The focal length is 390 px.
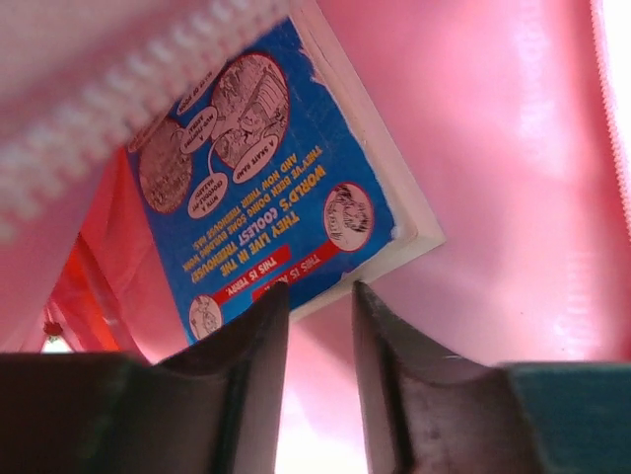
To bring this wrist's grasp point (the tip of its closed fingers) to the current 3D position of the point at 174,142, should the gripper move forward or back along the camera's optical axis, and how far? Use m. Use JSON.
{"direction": "forward", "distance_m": 0.033}

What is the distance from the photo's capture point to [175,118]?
181mm

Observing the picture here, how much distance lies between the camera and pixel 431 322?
0.485 feet

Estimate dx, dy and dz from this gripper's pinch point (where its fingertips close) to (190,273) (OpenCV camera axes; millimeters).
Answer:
(-60, -4, 28)

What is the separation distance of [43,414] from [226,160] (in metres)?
0.140

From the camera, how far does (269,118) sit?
5.86 inches

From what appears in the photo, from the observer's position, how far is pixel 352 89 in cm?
13.7

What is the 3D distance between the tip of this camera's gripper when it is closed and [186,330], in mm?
74

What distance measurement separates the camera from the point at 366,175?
0.131 m

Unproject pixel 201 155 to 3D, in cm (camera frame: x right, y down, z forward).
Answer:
(-5.4, -3.9, 17.0)

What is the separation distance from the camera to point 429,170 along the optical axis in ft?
0.459

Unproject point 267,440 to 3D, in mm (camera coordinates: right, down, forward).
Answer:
(-16, 58, 113)

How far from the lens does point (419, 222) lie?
0.130 m

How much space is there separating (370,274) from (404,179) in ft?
0.117

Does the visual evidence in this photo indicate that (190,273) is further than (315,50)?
Yes

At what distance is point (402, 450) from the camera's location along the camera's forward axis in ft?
0.236

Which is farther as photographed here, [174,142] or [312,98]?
[174,142]

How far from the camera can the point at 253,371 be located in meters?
0.090

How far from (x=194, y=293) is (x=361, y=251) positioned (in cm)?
8.7

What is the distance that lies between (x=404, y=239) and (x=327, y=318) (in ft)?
0.188

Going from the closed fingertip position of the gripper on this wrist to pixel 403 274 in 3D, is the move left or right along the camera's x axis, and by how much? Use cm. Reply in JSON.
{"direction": "right", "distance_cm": 3.2}

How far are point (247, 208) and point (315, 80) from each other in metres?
0.055

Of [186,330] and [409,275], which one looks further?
[186,330]

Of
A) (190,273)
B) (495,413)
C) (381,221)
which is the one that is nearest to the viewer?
(495,413)

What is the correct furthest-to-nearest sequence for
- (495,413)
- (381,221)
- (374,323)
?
(381,221) > (374,323) > (495,413)

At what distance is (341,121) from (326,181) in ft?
0.069

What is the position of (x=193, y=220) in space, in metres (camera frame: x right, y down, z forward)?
(-0.059, -0.010, 0.176)
